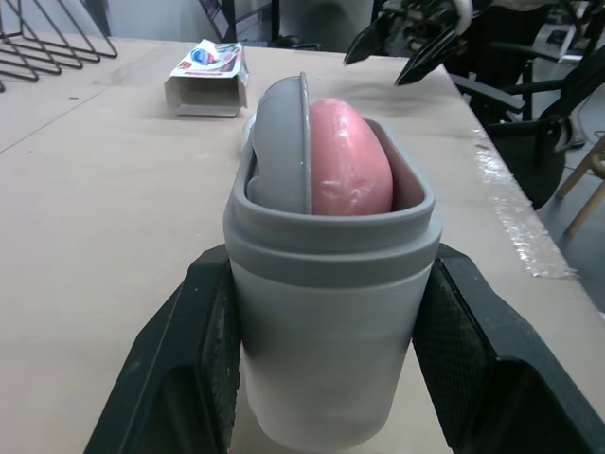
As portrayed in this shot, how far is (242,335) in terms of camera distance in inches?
3.29

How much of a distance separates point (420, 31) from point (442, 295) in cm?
39.4

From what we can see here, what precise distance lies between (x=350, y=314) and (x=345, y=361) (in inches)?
0.52

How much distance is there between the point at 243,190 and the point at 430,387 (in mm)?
56

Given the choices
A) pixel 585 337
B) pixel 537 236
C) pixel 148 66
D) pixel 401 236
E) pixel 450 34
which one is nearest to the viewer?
pixel 401 236

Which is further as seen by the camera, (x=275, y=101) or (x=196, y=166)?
(x=196, y=166)

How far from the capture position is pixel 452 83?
47.0 cm

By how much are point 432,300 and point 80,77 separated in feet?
1.626

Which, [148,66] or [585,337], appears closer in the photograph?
[585,337]

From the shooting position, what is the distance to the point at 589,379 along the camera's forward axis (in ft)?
0.497

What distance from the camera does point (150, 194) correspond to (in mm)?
247

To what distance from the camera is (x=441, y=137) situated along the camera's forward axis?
1.122 feet

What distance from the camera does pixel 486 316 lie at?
62 mm

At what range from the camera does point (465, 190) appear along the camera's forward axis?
0.889ft

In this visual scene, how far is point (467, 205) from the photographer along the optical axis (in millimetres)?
256

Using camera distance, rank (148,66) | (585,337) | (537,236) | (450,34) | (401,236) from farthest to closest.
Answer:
(148,66) > (450,34) > (537,236) > (585,337) > (401,236)

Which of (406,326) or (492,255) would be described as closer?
(406,326)

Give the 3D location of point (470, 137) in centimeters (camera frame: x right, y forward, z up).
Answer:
(15.7, 34.6, 8.3)

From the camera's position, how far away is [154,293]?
0.179 meters

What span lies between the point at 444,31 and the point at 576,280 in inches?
10.92

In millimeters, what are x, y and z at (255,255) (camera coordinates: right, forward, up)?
(-8, 66, -5)

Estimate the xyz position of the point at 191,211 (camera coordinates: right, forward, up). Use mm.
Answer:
(-70, 234, 9)
